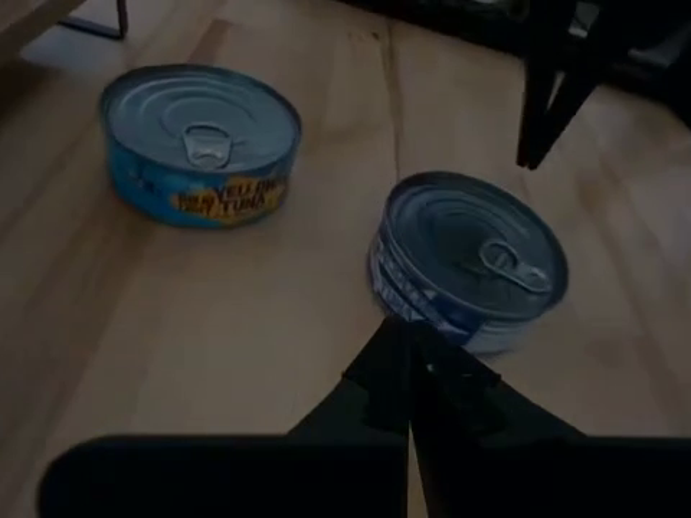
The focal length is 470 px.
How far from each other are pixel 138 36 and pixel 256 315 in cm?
23.3

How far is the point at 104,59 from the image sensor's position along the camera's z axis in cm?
28.2

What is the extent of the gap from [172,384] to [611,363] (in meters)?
0.19

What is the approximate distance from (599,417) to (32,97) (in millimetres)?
307

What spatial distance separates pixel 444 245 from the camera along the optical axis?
0.19 metres

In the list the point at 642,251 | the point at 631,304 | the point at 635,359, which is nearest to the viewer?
the point at 635,359

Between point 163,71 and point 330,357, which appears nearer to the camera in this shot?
point 330,357

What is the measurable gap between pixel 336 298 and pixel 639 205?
25.7 cm

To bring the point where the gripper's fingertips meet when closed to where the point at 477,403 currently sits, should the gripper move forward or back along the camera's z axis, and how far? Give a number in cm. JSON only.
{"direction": "back", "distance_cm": 4.3}

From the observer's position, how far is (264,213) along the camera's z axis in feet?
0.71

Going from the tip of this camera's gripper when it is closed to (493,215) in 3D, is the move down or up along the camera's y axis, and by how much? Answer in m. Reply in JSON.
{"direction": "up", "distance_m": 0.040}

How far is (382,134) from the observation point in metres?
0.30

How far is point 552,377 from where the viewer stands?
197mm

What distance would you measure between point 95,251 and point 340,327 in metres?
0.10

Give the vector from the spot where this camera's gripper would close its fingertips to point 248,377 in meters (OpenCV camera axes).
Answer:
(-0.050, 0.022, 0.057)

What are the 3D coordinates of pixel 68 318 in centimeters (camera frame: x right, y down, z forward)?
(-9.5, 2.1, 16.5)

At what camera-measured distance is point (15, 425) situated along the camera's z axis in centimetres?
13.9

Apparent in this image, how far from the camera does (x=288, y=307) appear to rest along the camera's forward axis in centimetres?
19.1

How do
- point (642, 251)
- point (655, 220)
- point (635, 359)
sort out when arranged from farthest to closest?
1. point (655, 220)
2. point (642, 251)
3. point (635, 359)

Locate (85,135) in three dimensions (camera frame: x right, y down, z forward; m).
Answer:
(-0.126, -0.060, 0.232)

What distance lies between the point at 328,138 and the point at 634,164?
26.2 cm

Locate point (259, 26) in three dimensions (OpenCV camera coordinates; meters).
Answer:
(-0.066, -0.180, 0.366)

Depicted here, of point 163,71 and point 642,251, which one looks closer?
point 163,71

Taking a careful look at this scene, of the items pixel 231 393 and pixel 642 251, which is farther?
pixel 642 251

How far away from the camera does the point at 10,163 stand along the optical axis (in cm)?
20.8

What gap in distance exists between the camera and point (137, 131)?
19.5 centimetres

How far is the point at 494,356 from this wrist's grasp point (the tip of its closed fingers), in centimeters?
10.4
